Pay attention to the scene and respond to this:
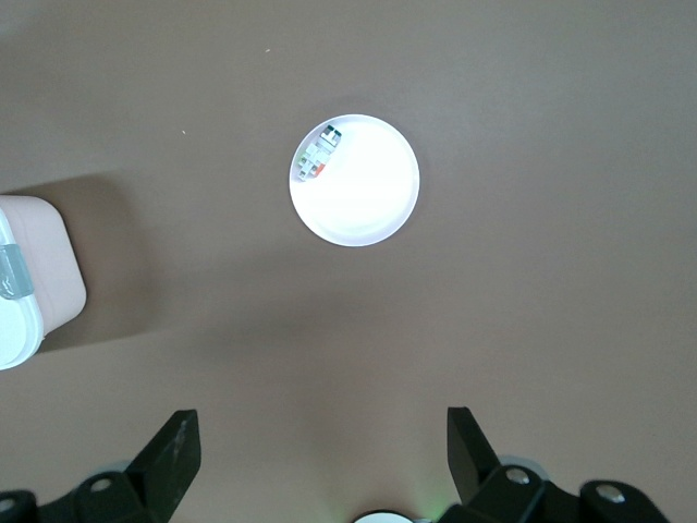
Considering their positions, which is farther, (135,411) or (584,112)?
(135,411)

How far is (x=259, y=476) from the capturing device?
71.6cm

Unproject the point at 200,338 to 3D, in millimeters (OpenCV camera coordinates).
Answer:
(-239, 120, 671)

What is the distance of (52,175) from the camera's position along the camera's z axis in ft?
2.068

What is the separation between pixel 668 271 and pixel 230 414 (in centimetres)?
71.3

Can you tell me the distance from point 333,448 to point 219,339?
0.858 feet

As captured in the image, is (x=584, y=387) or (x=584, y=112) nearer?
(x=584, y=112)

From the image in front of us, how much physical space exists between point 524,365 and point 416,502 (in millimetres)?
300

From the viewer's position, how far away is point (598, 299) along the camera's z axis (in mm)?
629

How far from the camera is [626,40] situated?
55.8cm

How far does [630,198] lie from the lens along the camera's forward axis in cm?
59.8

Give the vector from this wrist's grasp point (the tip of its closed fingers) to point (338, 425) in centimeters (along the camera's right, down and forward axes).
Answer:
(-1.0, 20.6, 52.6)

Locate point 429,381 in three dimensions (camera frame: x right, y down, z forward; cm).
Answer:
(12.5, 18.8, 66.7)

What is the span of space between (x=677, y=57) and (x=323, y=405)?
27.93 inches

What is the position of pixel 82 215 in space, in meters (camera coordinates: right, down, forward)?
(-0.411, -0.074, 0.640)

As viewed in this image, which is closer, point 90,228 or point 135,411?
point 90,228

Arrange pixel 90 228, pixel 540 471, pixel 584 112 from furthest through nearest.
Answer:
pixel 540 471
pixel 90 228
pixel 584 112

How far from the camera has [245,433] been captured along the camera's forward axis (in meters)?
0.701

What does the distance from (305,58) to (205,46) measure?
142mm

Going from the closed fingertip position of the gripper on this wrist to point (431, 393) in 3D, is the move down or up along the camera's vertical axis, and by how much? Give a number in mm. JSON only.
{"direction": "down", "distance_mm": 149}

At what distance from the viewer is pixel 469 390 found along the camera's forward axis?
2.188 feet

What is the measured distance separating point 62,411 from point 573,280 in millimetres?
856

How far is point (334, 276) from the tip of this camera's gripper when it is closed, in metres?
0.479

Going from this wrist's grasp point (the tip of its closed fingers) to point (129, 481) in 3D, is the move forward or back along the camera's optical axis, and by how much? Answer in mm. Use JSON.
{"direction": "back", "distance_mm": 55}

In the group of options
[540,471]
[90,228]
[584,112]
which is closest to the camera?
[584,112]

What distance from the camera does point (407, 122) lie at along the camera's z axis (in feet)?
1.942

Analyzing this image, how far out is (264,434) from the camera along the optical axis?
27.54 inches
